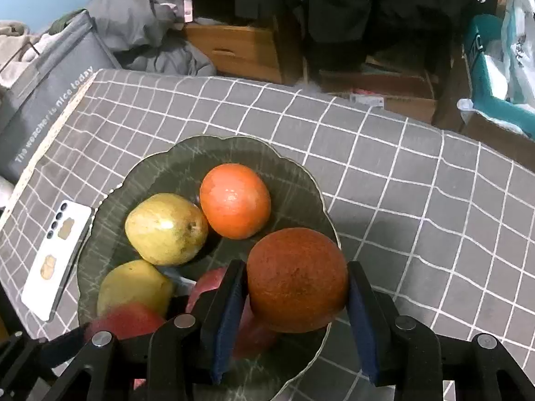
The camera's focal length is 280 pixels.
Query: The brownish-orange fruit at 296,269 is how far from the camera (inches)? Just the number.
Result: 3.9
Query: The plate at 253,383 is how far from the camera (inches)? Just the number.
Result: 7.5
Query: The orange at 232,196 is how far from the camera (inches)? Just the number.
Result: 8.4
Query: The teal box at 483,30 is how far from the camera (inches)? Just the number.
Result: 14.4
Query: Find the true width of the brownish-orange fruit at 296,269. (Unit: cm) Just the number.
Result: 3.8
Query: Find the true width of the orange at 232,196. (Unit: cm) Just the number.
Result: 5.4
